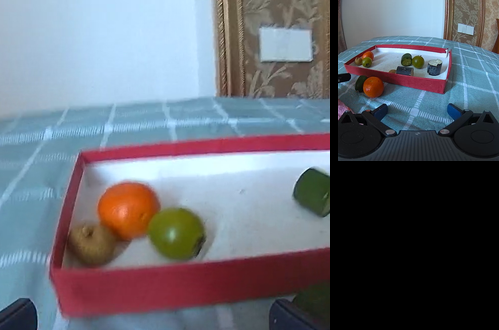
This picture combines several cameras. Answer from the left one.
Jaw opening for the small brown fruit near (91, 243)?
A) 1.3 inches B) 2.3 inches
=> A) 1.3 inches
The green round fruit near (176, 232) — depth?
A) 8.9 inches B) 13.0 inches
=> A) 8.9 inches
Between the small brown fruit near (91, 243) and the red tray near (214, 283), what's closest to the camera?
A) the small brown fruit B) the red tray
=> B) the red tray
